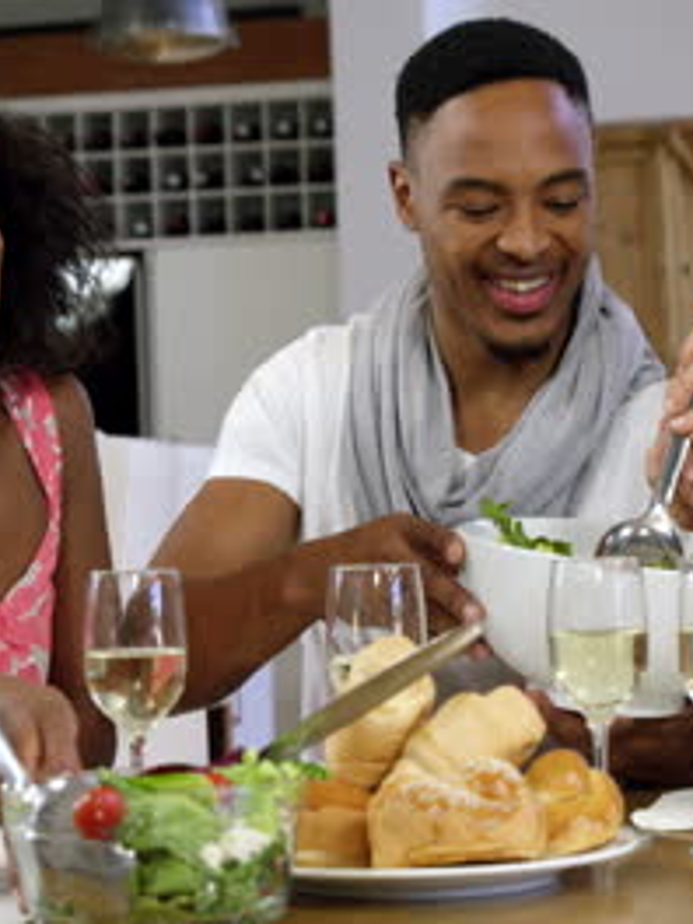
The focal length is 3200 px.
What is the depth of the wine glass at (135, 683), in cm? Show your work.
Edges: (134, 569), (134, 773)
True size ≈ 13.9 cm
Size in the image = 773 - 569 = 204 px
Depth = focal length * true size / size in the image = 3200 * 13.9 / 204 = 218.0 cm
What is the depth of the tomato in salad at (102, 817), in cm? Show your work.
Edges: (101, 786), (101, 841)
True size ≈ 3.1 cm
Size in the image = 841 - 786 = 55 px
Depth = focal length * true size / size in the image = 3200 * 3.1 / 55 = 180.4 cm
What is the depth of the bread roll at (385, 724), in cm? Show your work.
Edges: (406, 637), (357, 786)
True size ≈ 10.1 cm
Size in the image = sqrt((406 - 357)^2 + (786 - 637)^2) = 157 px
Depth = focal length * true size / size in the image = 3200 * 10.1 / 157 = 205.9 cm
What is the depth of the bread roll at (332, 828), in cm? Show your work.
Edges: (332, 778), (332, 868)
True size ≈ 5.8 cm
Size in the image = 868 - 778 = 90 px
Depth = focal length * true size / size in the image = 3200 * 5.8 / 90 = 206.2 cm
